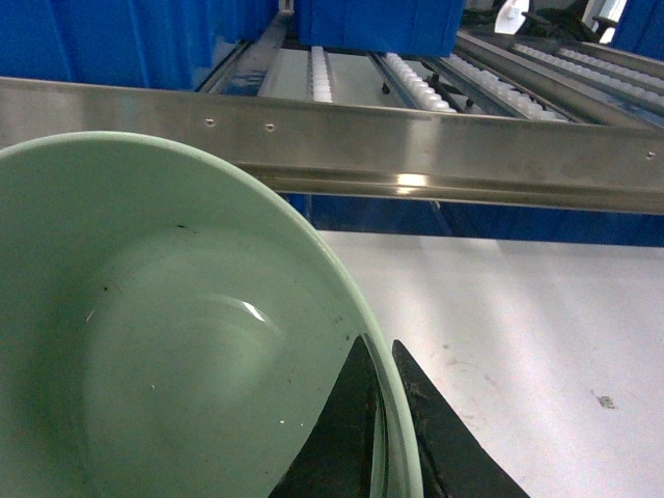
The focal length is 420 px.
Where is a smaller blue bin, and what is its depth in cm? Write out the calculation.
Position in the image: (402, 26)
Edges: (298, 28), (458, 28)
Size in pixels = 458 - 298 = 160 px
Physical size ≈ 32.9 cm
Depth = focal length * physical size / size in pixels = 420 * 32.9 / 160 = 86.4 cm
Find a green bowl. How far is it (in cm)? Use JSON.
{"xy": [181, 315], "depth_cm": 11.5}
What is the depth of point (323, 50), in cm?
82.7
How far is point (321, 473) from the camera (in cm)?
6.1
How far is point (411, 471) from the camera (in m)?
0.07
